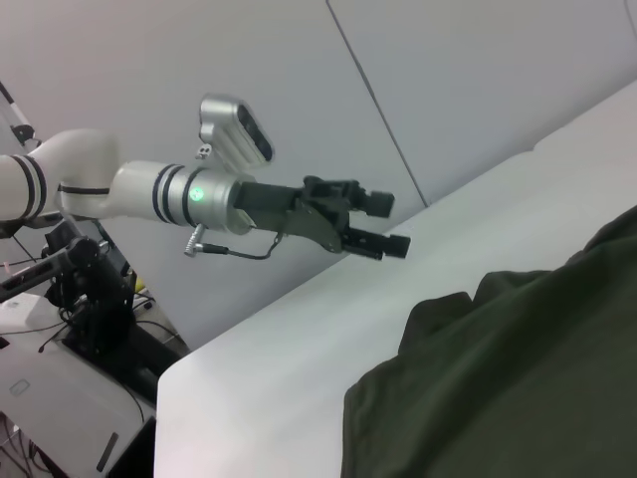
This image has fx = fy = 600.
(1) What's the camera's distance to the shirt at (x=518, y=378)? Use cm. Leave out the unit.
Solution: 43.6
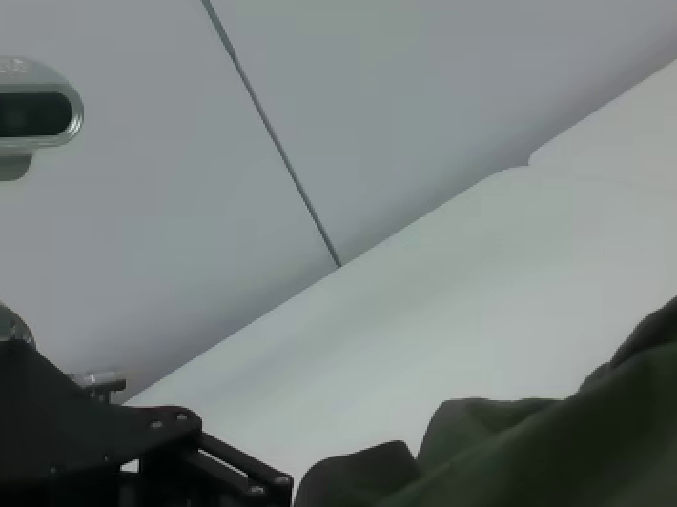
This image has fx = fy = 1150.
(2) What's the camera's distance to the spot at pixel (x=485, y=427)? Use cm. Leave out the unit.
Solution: 57.2
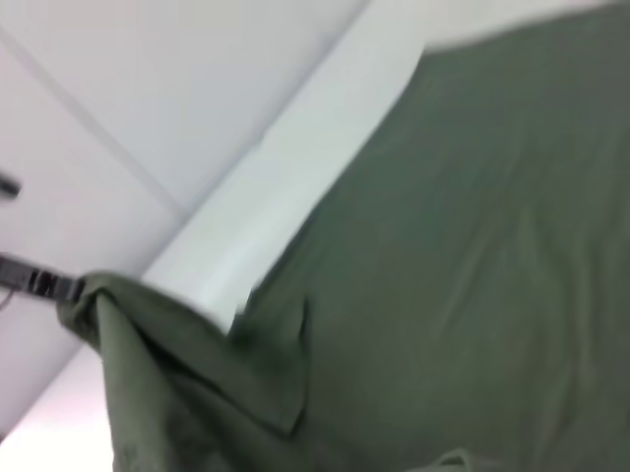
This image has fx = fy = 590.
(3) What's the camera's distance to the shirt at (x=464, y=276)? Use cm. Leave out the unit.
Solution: 46.6
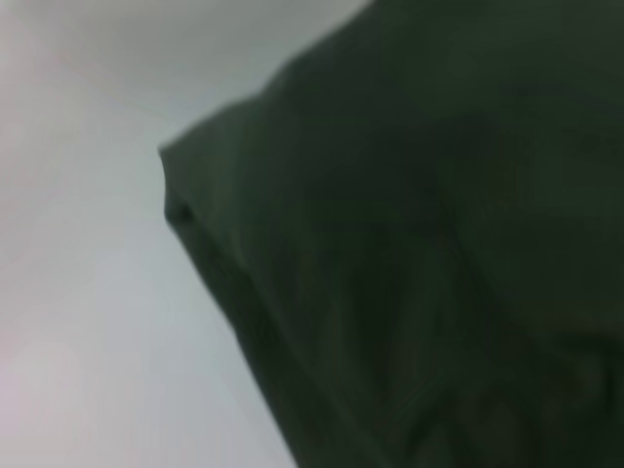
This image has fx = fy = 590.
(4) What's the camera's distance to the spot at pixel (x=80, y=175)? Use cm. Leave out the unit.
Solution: 35.7
